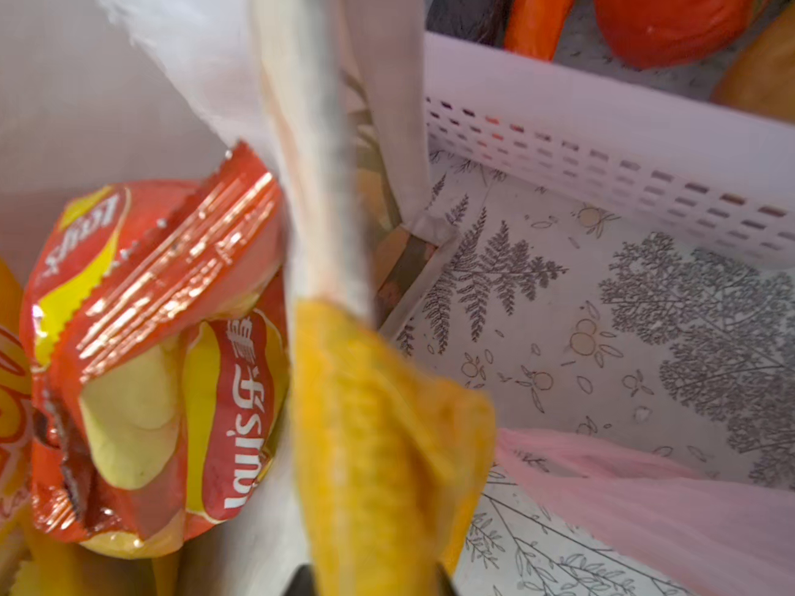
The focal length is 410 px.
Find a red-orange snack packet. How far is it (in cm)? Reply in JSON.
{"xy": [154, 319], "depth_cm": 8.0}
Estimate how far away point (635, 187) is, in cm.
15.3
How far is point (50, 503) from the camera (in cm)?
10.4
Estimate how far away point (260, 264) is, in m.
0.084
